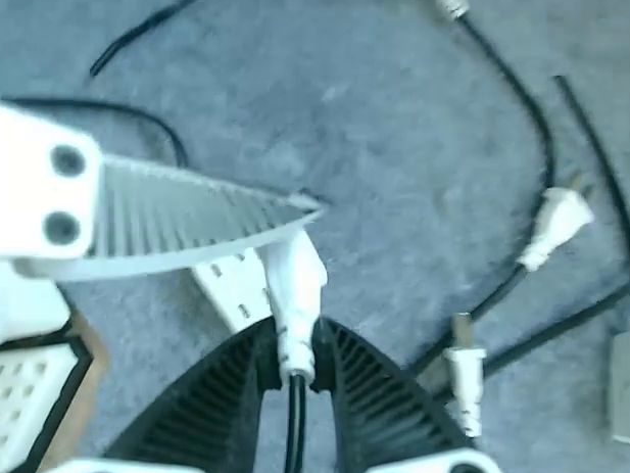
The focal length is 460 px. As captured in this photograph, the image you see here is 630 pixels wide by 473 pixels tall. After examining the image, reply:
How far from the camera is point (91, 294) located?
0.22 metres

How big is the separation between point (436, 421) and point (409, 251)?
0.14 meters

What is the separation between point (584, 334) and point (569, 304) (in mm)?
15

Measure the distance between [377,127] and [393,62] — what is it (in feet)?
0.12

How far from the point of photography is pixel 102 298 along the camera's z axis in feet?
0.71

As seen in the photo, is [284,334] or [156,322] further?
[156,322]

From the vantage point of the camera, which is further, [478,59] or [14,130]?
[478,59]

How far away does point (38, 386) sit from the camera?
19.7 centimetres

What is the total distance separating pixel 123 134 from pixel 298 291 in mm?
156

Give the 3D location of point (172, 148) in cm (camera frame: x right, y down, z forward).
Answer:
(-7.0, -4.3, 23.1)

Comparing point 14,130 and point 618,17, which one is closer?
point 14,130

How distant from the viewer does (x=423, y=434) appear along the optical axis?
84 millimetres

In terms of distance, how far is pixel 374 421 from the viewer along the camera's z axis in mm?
87

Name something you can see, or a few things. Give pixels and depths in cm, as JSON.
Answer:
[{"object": "loose white outlet socket", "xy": [228, 288], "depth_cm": 20.1}, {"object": "white two-prong plug", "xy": [290, 284], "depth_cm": 12.3}]

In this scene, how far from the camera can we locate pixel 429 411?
0.09 meters

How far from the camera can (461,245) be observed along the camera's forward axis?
0.22 meters

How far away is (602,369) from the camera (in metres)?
0.21

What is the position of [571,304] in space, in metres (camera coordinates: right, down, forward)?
(0.123, 0.033, 0.219)
